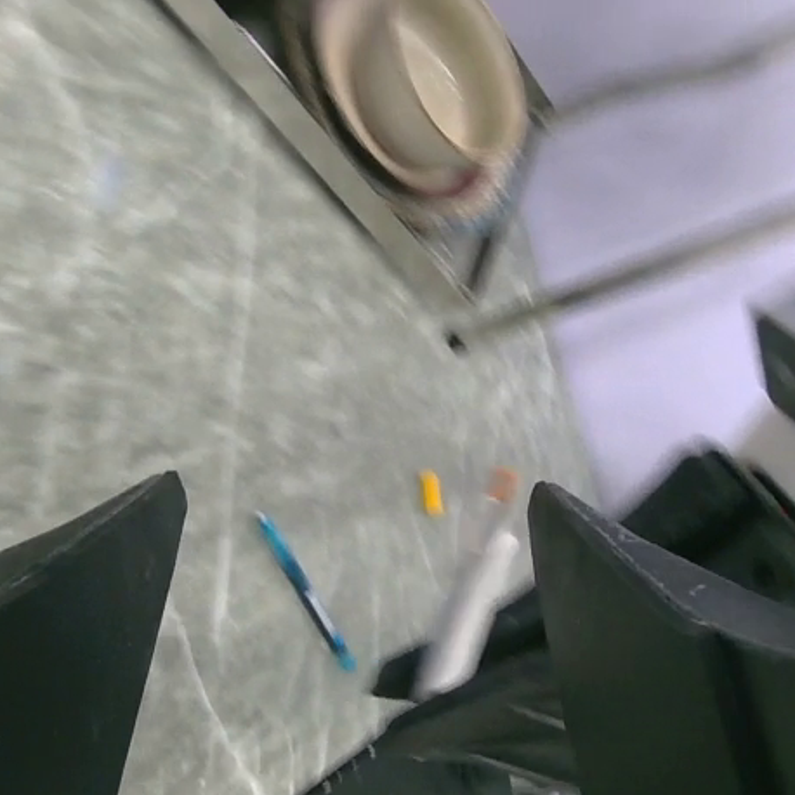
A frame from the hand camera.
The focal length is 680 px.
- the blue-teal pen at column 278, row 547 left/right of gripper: Left.
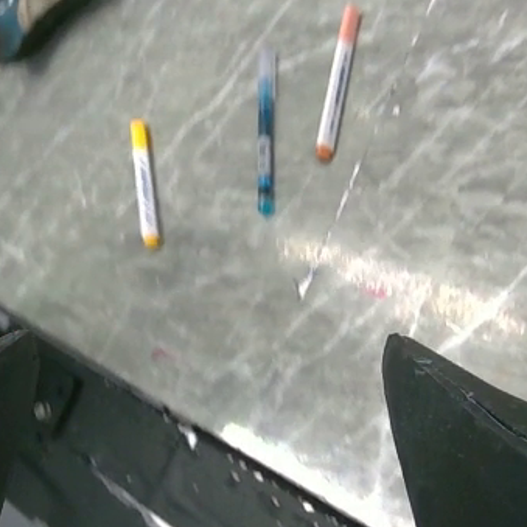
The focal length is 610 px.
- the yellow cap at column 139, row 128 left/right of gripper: Left.
